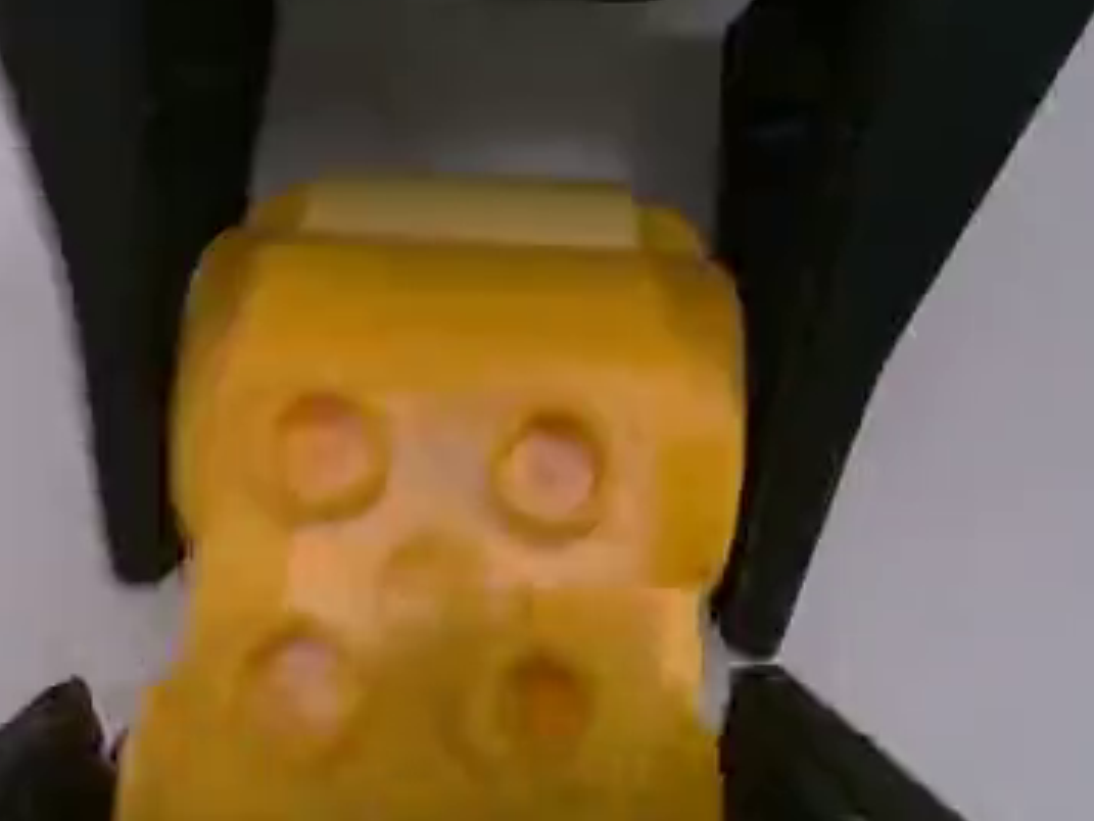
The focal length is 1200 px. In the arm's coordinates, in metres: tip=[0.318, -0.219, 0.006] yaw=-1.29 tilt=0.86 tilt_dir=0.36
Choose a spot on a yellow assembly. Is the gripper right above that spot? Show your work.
Yellow assembly: at (433, 620)
Going straight down, the gripper lands at: (420, 740)
Gap right in the image ≈ 0.001 m
Gap up in the image ≈ 0.010 m
Image right, in the arm's axes = (cos(yaw), sin(yaw)) = (cos(-1.29), sin(-1.29)) = (0.277, -0.961)
Image up, in the arm's axes = (-sin(yaw), cos(yaw)) = (0.961, 0.277)
Move = gap right × image right + gap up × image up = 0.001 × (0.277, -0.961) + 0.010 × (0.961, 0.277) = (0.010, 0.002) m
Target = tip + move = (0.318, -0.219) + (0.010, 0.002) = (0.328, -0.217) m
Length of the move = √(0.010² + 0.002²) = 0.010 m
Lined up (within 0.02 m)? 0.010 < 0.02, so yes
